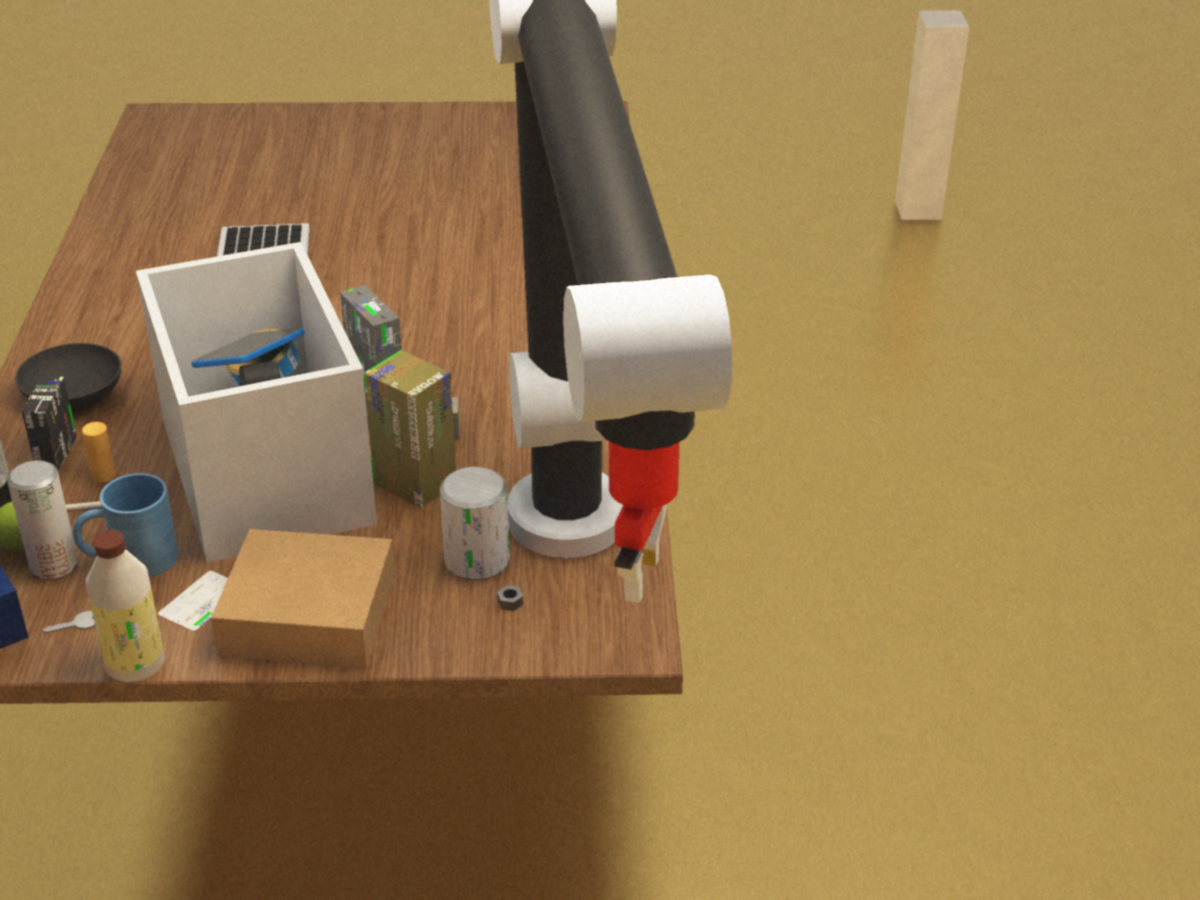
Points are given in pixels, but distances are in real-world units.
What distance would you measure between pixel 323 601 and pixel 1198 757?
1463 millimetres

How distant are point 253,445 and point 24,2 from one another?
363.5cm

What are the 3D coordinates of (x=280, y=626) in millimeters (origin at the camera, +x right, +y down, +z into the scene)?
(-334, 185, 1746)

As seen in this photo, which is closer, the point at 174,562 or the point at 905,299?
the point at 174,562

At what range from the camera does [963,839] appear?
2.409 meters

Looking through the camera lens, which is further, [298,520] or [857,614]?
[857,614]

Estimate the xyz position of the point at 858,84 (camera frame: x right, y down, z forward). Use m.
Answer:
(0.700, -0.990, 4.524)

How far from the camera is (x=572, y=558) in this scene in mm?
1918

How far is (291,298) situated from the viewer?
208.7 cm

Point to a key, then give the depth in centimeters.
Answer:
[78, 622], 181.9 centimeters

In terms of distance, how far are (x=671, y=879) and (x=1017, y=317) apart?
1.700 m

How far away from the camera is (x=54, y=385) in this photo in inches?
80.04

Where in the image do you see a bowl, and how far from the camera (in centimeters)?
[78, 368], 220.9 centimeters

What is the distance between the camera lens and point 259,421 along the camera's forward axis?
182.5cm

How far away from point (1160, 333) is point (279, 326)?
6.969ft

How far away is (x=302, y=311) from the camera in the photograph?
2091 millimetres

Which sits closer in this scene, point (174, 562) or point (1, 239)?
point (174, 562)

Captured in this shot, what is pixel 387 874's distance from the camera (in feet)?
7.713

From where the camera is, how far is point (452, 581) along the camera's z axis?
188.4 cm
